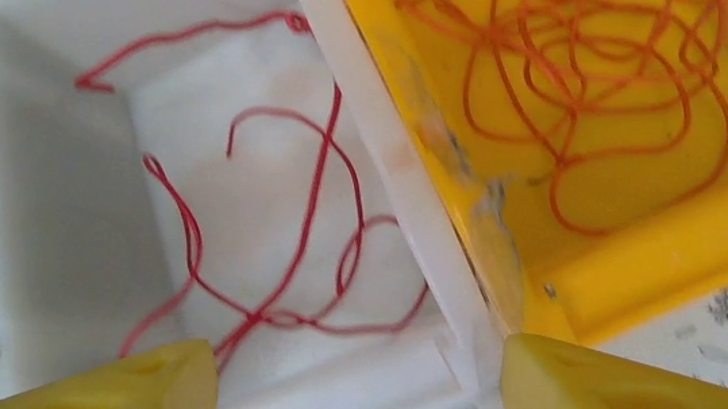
Query: Would the part of the white bin at 52,176 survive a crop that discards the left half of the image?
Result: no
Query: To centre the white bin at 52,176 by trimming the frame, which side should I trim, right or left?
Result: right
